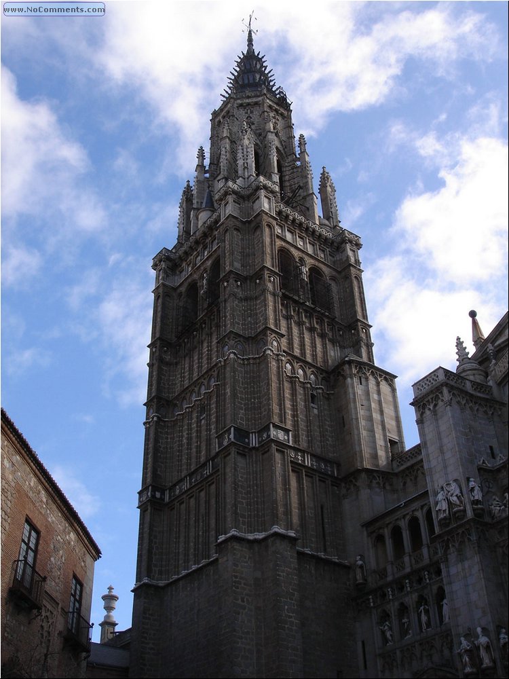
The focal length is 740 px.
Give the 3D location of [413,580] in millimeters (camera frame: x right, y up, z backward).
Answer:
(7169, -10868, -33469)

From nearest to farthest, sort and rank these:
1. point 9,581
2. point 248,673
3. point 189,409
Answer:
1. point 9,581
2. point 248,673
3. point 189,409

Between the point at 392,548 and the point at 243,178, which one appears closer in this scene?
the point at 392,548

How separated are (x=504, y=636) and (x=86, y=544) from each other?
65.6 ft

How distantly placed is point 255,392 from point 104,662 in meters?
15.7

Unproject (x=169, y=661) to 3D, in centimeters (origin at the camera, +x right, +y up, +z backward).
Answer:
(-419, -1583, -3653)

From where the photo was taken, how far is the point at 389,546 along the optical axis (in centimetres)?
3600

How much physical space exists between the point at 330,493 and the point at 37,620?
16888mm

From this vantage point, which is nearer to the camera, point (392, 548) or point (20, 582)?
point (20, 582)

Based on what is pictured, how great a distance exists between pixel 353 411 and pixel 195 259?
679 inches

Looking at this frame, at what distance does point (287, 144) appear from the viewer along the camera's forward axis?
6494cm

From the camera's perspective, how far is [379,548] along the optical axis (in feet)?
122

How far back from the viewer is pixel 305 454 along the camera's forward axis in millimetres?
39844

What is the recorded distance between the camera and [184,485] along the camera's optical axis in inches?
1649

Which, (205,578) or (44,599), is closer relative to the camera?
(44,599)

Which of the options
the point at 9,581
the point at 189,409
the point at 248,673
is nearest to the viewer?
the point at 9,581

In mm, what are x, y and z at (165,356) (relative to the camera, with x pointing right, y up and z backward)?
(-5931, -1150, -49375)

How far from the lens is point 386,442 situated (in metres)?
42.4

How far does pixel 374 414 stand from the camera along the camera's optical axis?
43.2 metres

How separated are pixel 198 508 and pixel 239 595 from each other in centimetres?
754

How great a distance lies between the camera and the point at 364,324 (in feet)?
160

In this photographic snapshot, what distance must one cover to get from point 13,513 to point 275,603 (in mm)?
12350

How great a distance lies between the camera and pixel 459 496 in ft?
101
